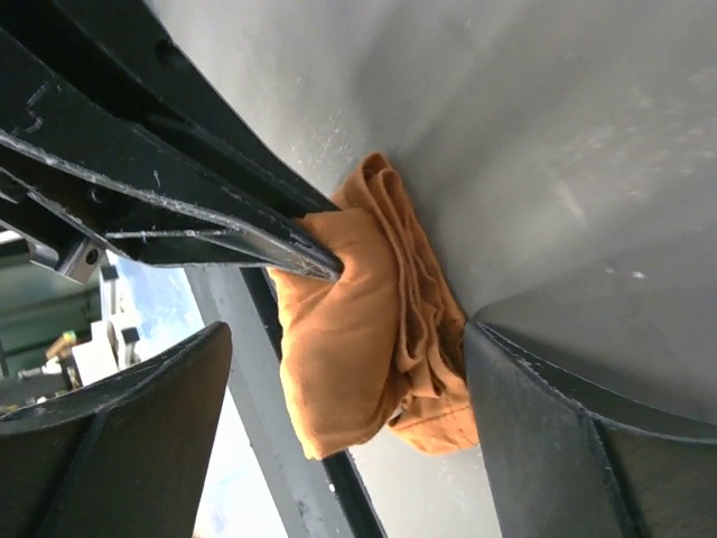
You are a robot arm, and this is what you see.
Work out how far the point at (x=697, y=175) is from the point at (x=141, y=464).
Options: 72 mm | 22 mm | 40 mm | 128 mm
128 mm
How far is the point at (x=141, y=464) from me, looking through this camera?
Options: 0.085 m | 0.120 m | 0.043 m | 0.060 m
0.085 m
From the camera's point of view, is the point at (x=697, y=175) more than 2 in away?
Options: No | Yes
Yes
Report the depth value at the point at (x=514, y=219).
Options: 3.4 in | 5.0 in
5.0 in
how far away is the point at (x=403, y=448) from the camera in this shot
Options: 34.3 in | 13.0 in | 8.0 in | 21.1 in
8.0 in
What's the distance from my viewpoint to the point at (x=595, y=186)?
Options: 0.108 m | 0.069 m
0.108 m
